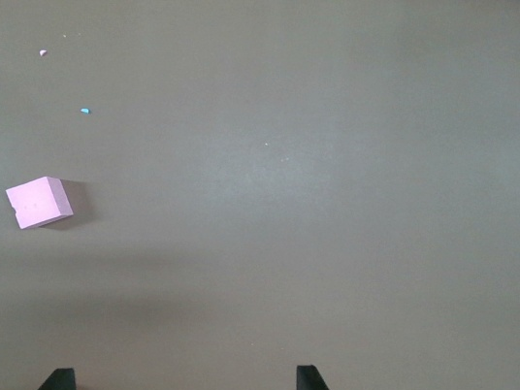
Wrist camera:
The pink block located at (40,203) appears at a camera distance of 53 cm.
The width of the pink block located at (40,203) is 7 cm.
